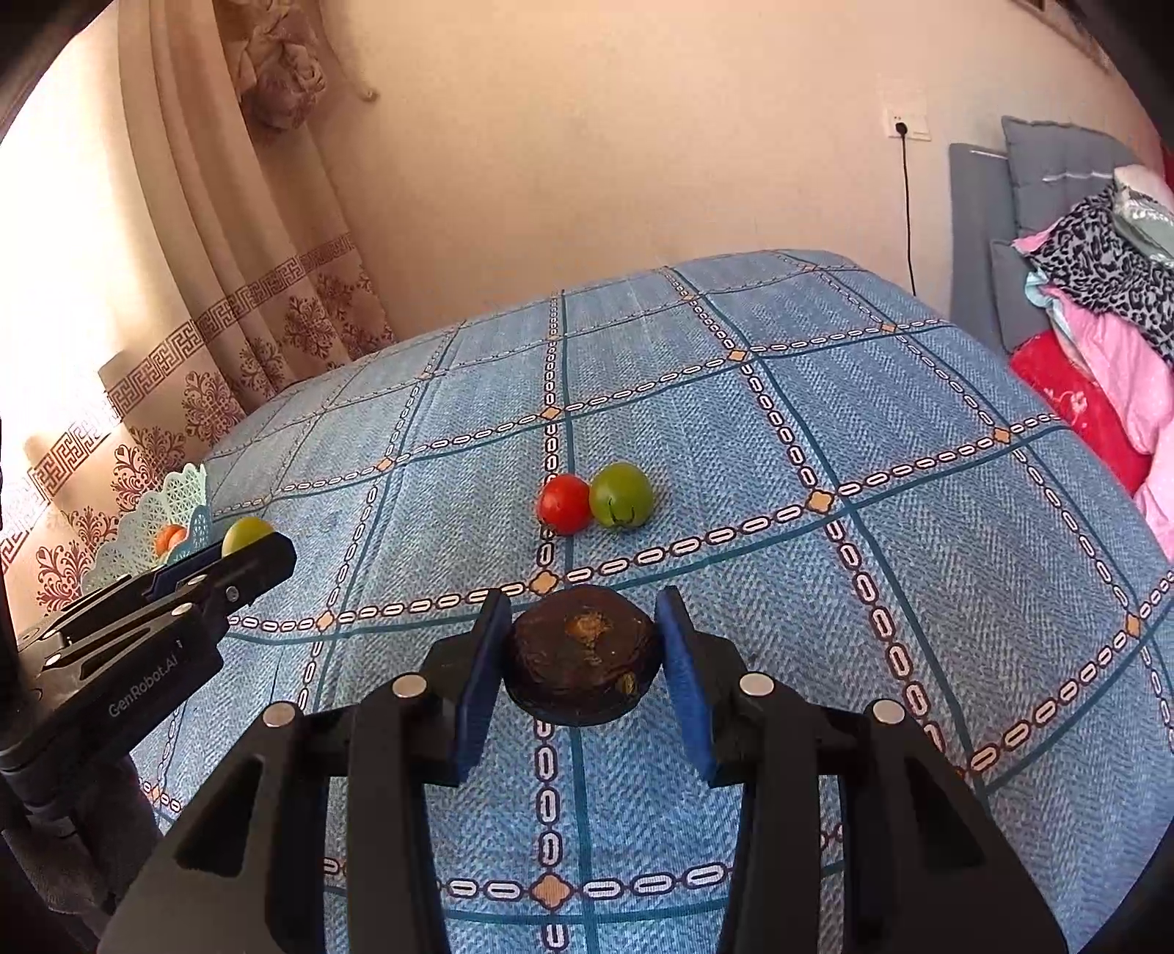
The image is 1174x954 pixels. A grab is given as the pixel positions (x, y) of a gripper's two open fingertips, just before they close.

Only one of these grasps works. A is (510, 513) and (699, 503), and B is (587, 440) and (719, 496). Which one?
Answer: A

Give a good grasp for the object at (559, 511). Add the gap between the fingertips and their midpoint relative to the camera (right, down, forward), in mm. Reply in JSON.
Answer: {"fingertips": [[569, 570], [632, 454]], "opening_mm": 71, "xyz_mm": [9, 11, 205]}

